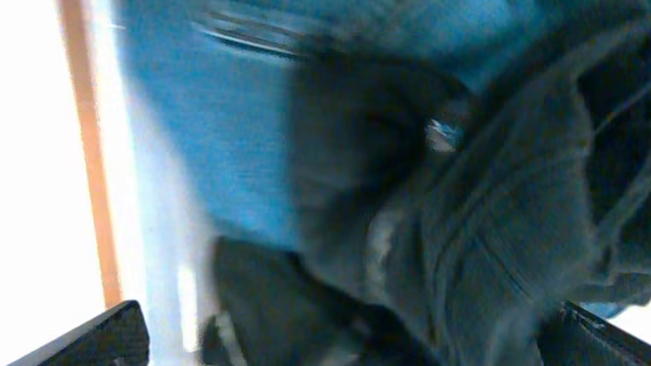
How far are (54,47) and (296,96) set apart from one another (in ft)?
1.144

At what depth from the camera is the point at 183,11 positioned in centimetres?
18.3

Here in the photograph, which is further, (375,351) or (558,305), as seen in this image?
(375,351)

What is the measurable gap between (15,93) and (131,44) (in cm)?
26.1

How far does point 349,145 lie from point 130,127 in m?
0.121

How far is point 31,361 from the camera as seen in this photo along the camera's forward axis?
0.069m

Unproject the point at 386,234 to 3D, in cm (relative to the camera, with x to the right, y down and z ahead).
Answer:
(2.6, 2.2, 17.1)

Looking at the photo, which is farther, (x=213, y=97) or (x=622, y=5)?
(x=213, y=97)

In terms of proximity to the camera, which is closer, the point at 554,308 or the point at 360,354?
the point at 554,308

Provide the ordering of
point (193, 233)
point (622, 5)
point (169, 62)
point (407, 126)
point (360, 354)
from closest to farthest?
point (622, 5), point (407, 126), point (169, 62), point (360, 354), point (193, 233)

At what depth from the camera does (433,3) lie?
0.154 m

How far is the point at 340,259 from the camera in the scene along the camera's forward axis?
19.4 cm

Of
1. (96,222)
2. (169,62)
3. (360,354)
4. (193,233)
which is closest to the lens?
(169,62)

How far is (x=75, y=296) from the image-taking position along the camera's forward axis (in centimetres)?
45.2

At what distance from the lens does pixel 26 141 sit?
15.27 inches

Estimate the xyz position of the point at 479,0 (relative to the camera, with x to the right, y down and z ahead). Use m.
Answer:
(0.059, -0.069, 0.149)

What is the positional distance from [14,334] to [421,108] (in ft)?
1.464

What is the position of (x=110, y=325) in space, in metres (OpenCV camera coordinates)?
(-0.043, 0.029, 0.084)

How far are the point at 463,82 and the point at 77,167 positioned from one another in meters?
0.418

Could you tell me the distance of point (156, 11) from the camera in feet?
0.612

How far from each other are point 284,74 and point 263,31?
2.0 centimetres

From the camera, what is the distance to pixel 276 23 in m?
0.174

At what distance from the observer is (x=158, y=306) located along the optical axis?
0.840 feet
